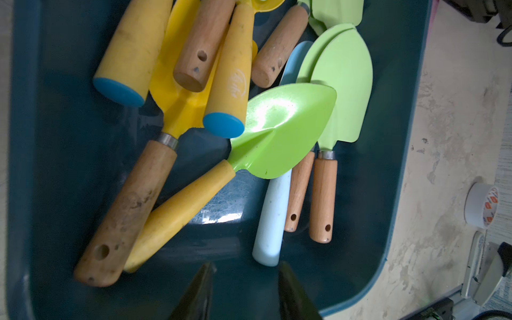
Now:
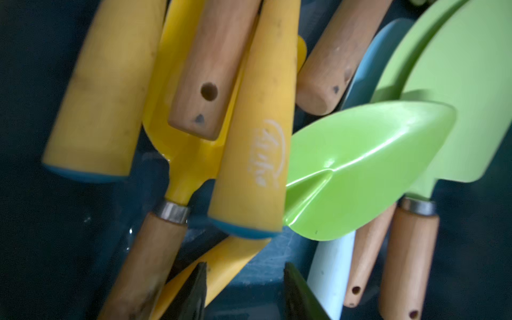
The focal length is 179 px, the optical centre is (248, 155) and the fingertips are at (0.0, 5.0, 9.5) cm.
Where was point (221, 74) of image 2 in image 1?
[209, 48]
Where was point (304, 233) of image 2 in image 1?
[258, 174]
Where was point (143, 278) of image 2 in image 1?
[147, 179]
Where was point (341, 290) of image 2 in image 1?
[283, 212]
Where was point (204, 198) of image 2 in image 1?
[187, 146]
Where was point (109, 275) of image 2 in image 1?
[108, 196]
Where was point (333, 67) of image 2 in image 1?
[271, 56]
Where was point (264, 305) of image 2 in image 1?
[228, 238]
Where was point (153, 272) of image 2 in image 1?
[155, 176]
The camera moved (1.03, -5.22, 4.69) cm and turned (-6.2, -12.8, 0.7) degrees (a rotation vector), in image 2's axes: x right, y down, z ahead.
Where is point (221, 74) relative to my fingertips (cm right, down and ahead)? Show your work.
Same point in image 1: (209, 48)
Lens distortion: small, but non-square pixels can throw off triangulation
Estimated depth ≈ 7.1 cm
Right of the camera ≈ -1.0 cm
Down from the camera ≈ -3.0 cm
From the fingertips = (right, down, depth) - fingertips = (-1.0, -3.0, 7.1) - (0.0, 5.0, 9.5) = (-1.0, -8.0, -2.4) cm
Between the fingers? no
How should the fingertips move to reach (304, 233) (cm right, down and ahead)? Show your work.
Same point in image 1: (258, 174)
Lens distortion: small
Corrected for the turn = (258, 174) rotated by (6.2, 12.8, -0.7) degrees = (299, 154)
Parallax in y = 154 - 233 = -79 px
Pixels from centre = 154 - 155 = -1 px
Depth = (focal length × move down - pixels from centre × move ahead) / parallax = (179 × (-5.22) - (-1) × 4.69) / (-79) = (-934.38 - (-4.69)) / (-79) = -929.69 / (-79) = 11.8 cm
Right of the camera ≈ 3.8 cm
Down from the camera ≈ 4.8 cm
From the fingertips = (right, down, depth) - fingertips = (3.8, 4.8, 11.8) - (0.0, 5.0, 9.5) = (3.8, -0.2, 2.3) cm
Between the fingers? no
